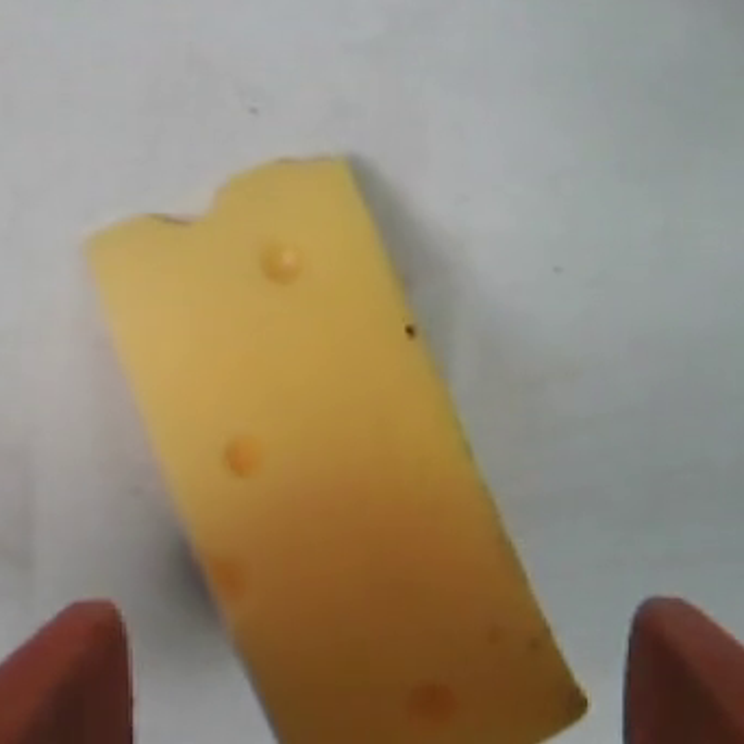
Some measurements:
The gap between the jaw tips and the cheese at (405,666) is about 0.012 metres.
